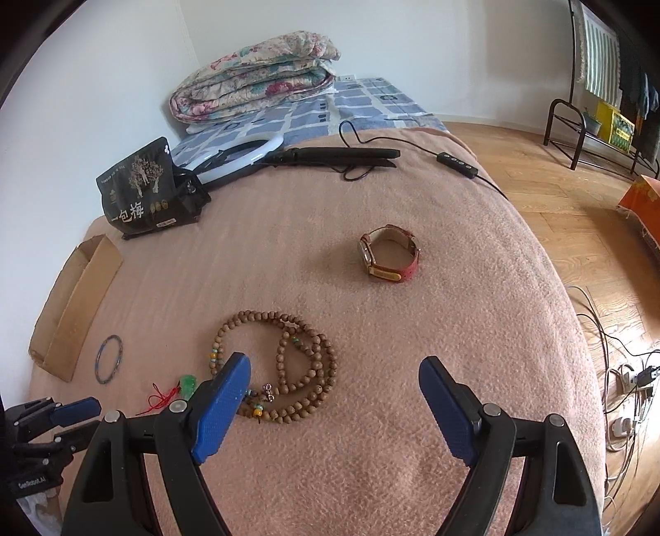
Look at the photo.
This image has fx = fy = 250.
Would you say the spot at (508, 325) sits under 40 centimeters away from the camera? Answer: Yes.
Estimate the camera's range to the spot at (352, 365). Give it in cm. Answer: 18.7 centimeters.
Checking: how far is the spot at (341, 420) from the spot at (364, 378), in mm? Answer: 36 millimeters.
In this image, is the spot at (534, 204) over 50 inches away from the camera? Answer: No.
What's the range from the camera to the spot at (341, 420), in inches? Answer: 6.4 inches.
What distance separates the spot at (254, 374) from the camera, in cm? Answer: 19.4 centimeters.
